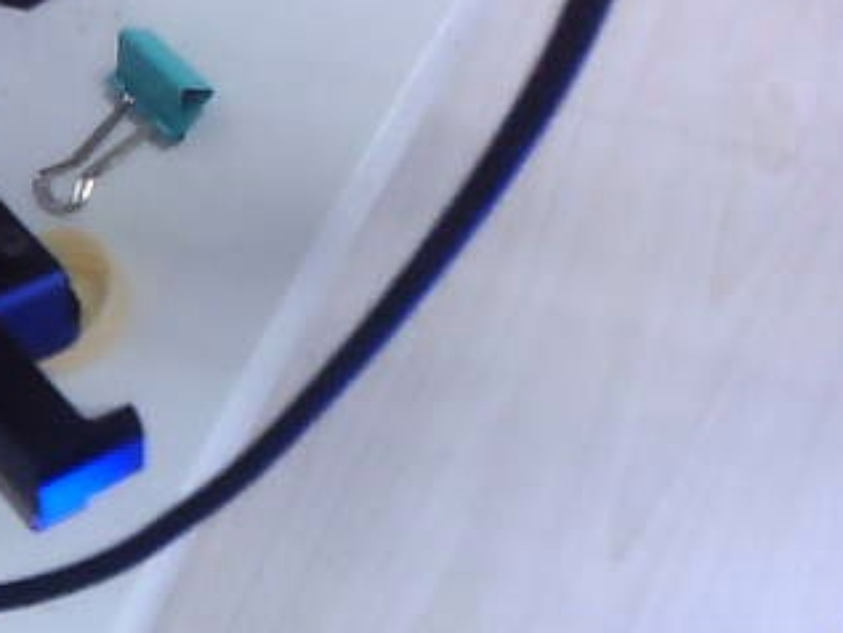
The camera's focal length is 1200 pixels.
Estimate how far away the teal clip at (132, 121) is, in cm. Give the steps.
True size ≈ 4.3 cm
Endpoints: (84, 203), (174, 52)
Size in the image = √((174 - 84)² + (203 - 52)²) = 176 px
Depth = focal length × true size / size in the image = 1200 × 4.3 / 176 = 29.3 cm
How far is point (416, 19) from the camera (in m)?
0.300
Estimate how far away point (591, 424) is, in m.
0.322
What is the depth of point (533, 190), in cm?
34.3
